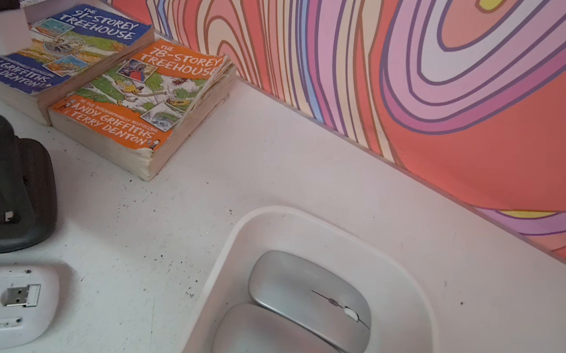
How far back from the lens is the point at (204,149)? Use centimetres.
~35.4 centimetres

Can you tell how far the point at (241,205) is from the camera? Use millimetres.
~320 millimetres

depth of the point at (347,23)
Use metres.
~0.418 metres

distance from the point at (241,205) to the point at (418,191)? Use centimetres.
~24.8 centimetres

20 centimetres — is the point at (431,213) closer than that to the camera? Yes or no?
no

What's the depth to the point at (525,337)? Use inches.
~13.2 inches

